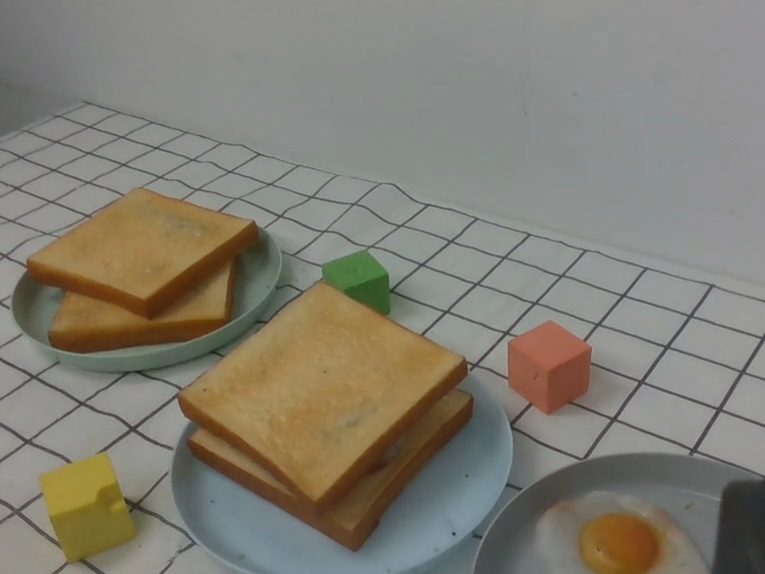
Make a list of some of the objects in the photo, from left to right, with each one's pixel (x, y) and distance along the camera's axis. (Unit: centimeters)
light green plate: [34, 306], 65.0 cm
toast slice: [81, 324], 60.8 cm
yellow cube: [89, 515], 46.0 cm
toast slice: [141, 251], 64.8 cm
toast slice: [319, 394], 49.3 cm
toast slice: [350, 521], 45.8 cm
green cube: [359, 275], 61.2 cm
pink cube: [549, 366], 52.5 cm

